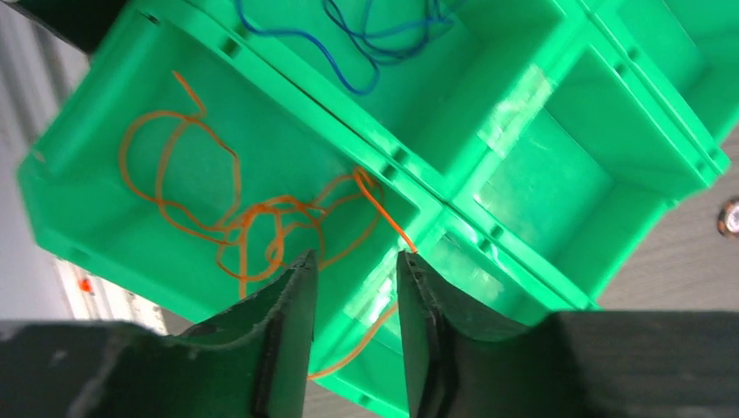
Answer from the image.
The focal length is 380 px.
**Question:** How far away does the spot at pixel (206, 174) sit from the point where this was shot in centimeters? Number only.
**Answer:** 23.9

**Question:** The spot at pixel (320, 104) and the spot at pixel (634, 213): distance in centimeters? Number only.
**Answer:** 25.8

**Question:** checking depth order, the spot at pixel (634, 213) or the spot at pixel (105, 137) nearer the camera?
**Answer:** spot at pixel (105, 137)

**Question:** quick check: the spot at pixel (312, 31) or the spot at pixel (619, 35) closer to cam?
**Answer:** spot at pixel (619, 35)

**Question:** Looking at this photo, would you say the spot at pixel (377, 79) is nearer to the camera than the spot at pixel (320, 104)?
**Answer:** No.

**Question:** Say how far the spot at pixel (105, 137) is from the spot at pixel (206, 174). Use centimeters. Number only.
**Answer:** 5.7

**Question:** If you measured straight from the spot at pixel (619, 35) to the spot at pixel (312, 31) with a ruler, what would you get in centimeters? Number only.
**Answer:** 17.1

